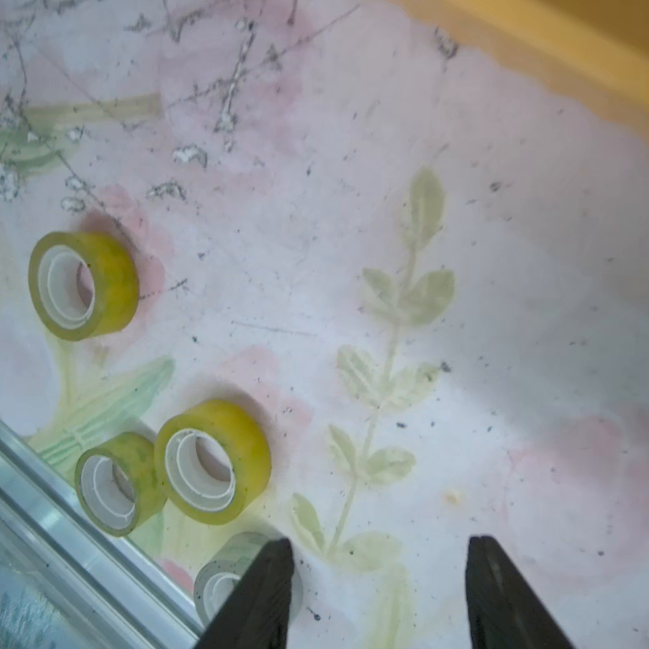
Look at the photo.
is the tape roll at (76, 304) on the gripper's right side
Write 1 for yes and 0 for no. 0
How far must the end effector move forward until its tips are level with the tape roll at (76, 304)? 11.9 cm.
